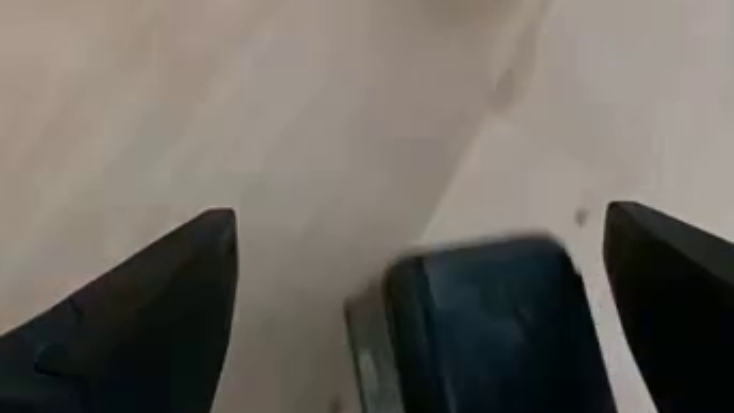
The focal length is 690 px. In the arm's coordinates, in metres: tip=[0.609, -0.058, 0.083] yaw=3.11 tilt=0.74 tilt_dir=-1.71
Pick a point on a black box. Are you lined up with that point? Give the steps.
Black box: pixel (482, 354)
Spot straight below the gripper: (357, 294)
Error right in the picture ≈ 0.010 m
Error up in the picture ≈ -0.019 m
Picture right, in the arm's axes = (cos(yaw), sin(yaw)) = (cos(3.11), sin(3.11)) = (-1.000, 0.032)
Picture up, in the arm's axes = (-sin(yaw), cos(yaw)) = (-0.032, -1.000)
Move = error right × picture right + error up × picture up = 0.010 × (-1.000, 0.032) + (-0.019) × (-0.032, -1.000) = (-0.009, 0.019) m
Goal = tip + move = (0.609, -0.058) + (-0.009, 0.019) = (0.600, -0.039) m
Distance to move = √((-0.009)² + 0.019²) = 0.021 m
Lined up (within 0.02 m)? 0.021 ≥ 0.02, so no
